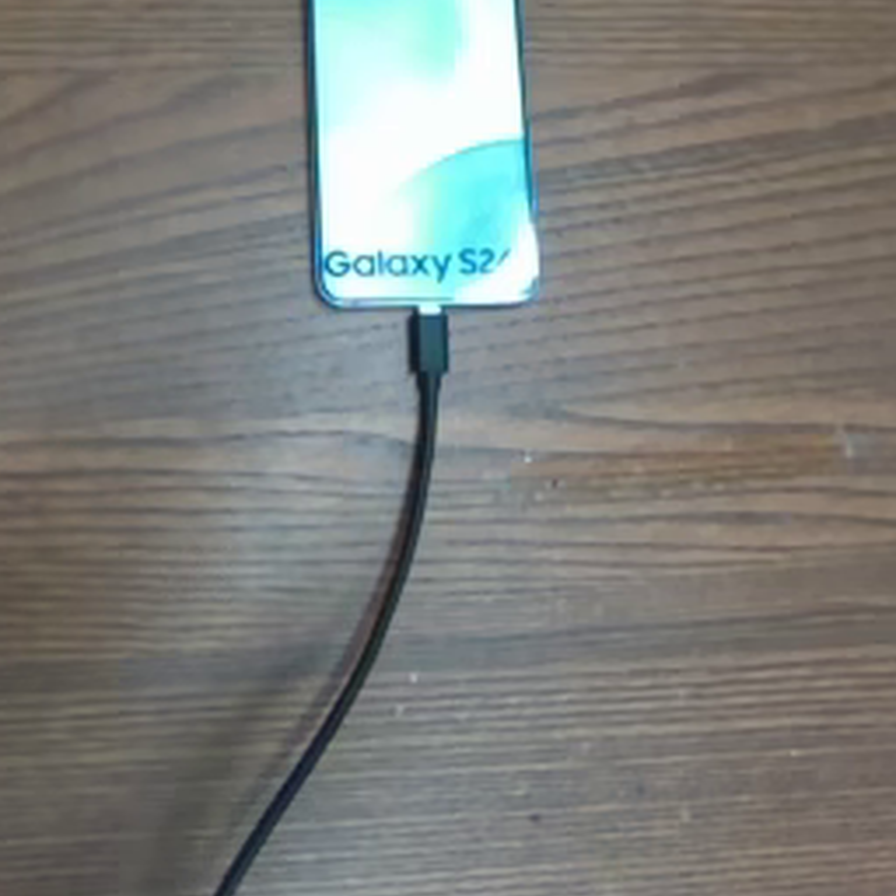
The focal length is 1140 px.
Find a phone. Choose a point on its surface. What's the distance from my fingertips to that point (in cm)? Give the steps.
Where the fingertips would meet: at (334, 685), depth ≈ 9.5 cm
Phone: at (425, 197), depth ≈ 38.7 cm
Ahead = object depth − fingertip depth = 38.7 − 9.5 = 29.2 cm
Right of the fingertips ≈ 2.8 cm
Down from the fingertips ≈ -6.3 cm
Straight-line distance = √(ahead² + right² + down²) = √(29.2² + 2.8² + (-6.3)²) = 30.0 cm
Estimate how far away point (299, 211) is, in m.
0.390
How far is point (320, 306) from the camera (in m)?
0.384
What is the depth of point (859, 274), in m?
0.410
